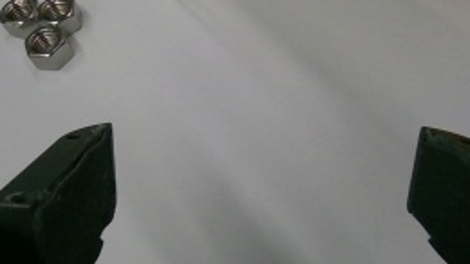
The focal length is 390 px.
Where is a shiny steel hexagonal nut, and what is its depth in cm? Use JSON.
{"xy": [56, 9], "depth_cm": 22.0}
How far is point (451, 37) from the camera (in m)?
0.202
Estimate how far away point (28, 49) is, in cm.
20.7
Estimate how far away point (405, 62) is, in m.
0.196
